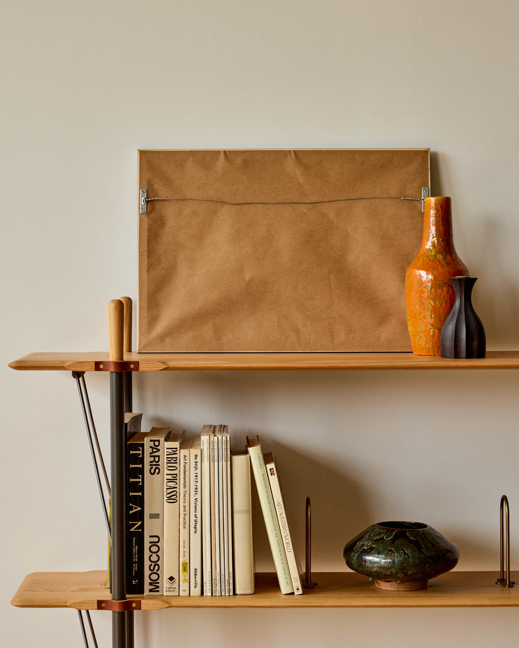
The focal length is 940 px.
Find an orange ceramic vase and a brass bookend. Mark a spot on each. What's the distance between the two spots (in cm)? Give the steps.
Orange ceramic vase: pixel (433, 278), depth ~ 156.1 cm
Brass bookend: pixel (502, 543), depth ~ 161.3 cm
Difference across the image ~ 46.8 cm
Depth difference = 161.3 - 156.1 = 5.2 cm
Total distance = sqrt(difference across the image**2 + depth difference**2) = sqrt(46.8**2 + 5.2**2) = 47.1 cm
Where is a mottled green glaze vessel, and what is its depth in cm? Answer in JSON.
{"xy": [400, 555], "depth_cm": 151.7}
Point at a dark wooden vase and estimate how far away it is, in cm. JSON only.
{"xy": [462, 324], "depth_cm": 151.4}
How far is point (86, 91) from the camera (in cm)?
170.0
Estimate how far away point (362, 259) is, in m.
1.672
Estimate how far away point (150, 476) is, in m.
1.527
